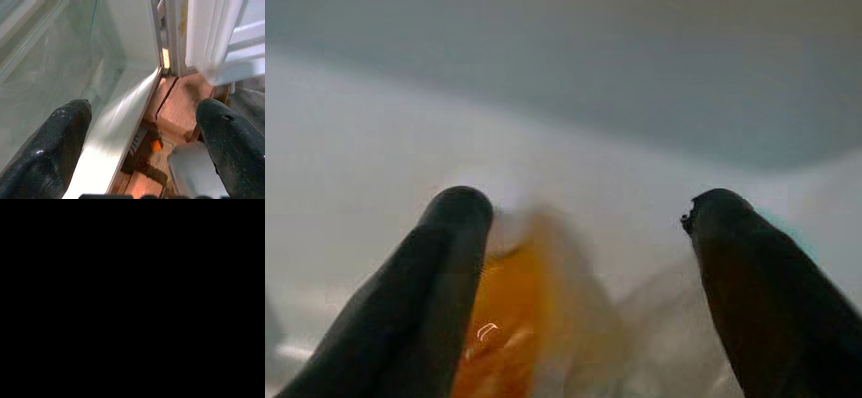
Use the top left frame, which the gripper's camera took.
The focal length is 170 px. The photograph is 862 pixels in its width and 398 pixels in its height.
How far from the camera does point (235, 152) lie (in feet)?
0.22

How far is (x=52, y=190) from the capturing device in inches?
2.47

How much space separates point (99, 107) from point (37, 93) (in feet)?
0.50

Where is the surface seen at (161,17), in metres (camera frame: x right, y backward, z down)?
(0.051, -0.290, -0.141)

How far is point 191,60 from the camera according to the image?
353 millimetres

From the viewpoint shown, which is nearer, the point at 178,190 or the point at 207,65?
the point at 178,190

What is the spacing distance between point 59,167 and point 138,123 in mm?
303

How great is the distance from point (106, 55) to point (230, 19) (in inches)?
9.61

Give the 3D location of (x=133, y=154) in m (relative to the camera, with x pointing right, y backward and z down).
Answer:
(0.003, -0.551, 0.181)

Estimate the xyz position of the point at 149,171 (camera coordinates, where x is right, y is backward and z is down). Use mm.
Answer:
(52, -513, 224)

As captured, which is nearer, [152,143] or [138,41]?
[138,41]

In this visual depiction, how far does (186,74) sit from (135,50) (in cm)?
14.0

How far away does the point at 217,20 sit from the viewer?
0.20 m

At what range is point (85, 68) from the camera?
32.2cm

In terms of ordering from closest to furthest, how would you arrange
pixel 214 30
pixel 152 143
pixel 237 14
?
1. pixel 237 14
2. pixel 214 30
3. pixel 152 143

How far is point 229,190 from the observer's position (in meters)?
0.07

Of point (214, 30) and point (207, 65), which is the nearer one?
point (214, 30)

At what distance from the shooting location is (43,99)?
0.26m

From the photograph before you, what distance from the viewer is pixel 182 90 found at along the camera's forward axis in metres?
0.41

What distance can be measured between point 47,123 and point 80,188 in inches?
11.51

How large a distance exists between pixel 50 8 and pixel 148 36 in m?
0.18

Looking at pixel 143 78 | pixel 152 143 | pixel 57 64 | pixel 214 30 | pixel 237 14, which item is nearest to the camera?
pixel 237 14

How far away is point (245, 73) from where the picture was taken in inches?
10.72
